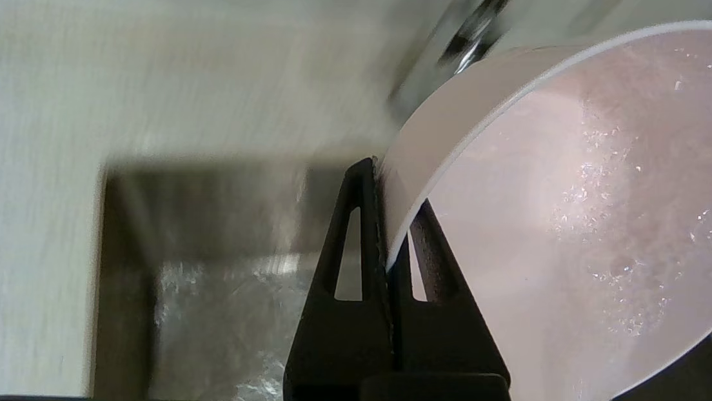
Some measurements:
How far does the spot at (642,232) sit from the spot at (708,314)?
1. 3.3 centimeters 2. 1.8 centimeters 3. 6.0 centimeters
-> 1
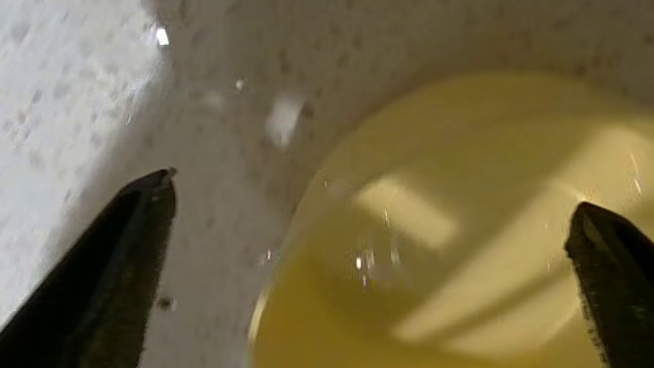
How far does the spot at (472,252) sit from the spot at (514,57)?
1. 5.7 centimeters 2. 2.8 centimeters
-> 1
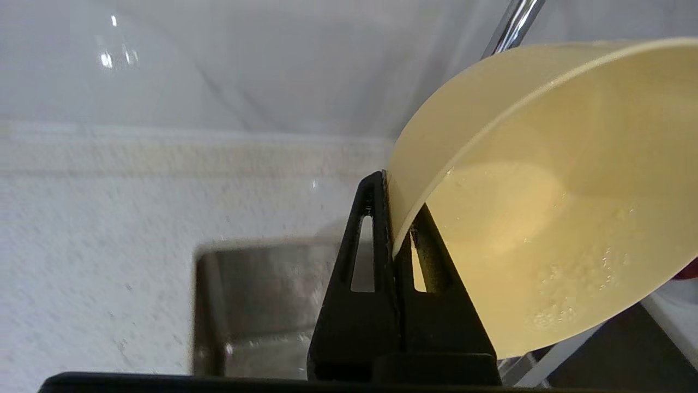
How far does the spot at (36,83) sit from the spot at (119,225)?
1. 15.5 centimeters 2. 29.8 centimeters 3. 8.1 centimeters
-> 1
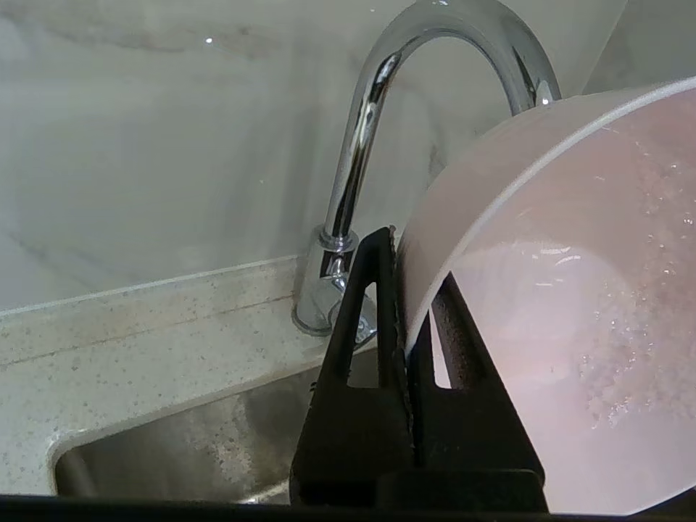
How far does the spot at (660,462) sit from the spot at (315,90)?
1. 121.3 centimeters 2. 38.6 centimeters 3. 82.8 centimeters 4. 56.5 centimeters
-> 2
